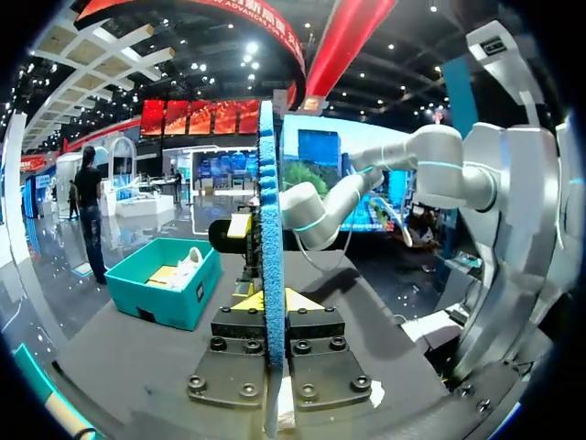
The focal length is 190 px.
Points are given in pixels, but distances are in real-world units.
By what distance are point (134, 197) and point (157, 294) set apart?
5.614 m

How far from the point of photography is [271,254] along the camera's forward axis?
7.4 cm

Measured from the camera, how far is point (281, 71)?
15.453 ft

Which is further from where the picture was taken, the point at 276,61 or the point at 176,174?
the point at 176,174

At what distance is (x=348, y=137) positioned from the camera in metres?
2.170

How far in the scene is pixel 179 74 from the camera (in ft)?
14.082

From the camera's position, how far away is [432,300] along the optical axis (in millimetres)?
1587

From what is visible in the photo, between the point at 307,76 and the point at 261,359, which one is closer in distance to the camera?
the point at 261,359

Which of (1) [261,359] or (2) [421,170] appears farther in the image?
(2) [421,170]

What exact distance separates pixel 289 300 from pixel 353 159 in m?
0.696

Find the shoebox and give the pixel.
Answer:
(166,285)

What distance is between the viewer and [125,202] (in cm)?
397.4

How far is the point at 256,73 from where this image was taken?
481.7 cm

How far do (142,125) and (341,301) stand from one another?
25.841 ft

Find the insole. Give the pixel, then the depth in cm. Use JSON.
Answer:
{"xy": [270, 230], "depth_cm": 7.4}

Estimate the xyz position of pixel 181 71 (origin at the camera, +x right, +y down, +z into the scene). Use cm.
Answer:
(-331.7, -469.2, 420.0)

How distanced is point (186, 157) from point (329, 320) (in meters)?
7.019

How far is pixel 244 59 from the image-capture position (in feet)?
13.348

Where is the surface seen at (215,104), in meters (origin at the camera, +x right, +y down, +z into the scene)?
(-2.443, -3.979, 5.650)
